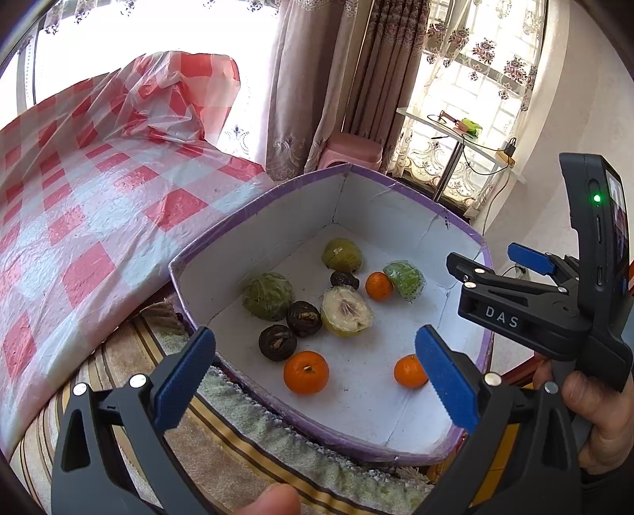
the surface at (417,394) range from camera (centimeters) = 24
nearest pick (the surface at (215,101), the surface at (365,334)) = surface at (365,334)
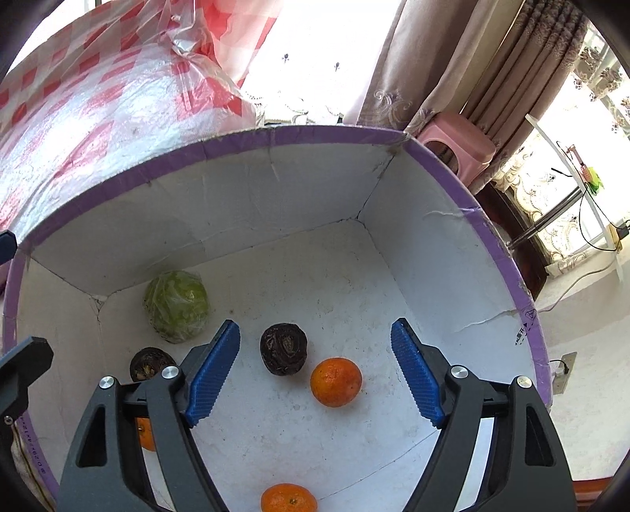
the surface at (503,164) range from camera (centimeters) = 92
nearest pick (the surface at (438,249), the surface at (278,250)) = surface at (438,249)
